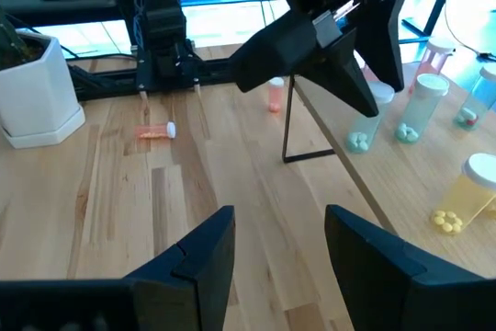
[request] Suppose two copies of the pink medicine bottle at <439, 45> slid sideways at the same speed in opposite directions. Which way, left or right, is the one that exits the photo first going?
[reply] Right.
[request] If the white cap at <488, 170> were picked up and set down right beside the pink medicine bottle at <439, 45>, would it have moved mostly toward the camera or away from the camera?
[reply] Away from the camera.
[request] A shout from the camera bounces off each object. Which of the pink medicine bottle at <439, 45> or the white cap at <488, 170> sends its echo back slower?
[reply] The pink medicine bottle.
[request] If this photo were mirrored left to right, would the white cap at <488, 170> end up on the right half?
[reply] No.
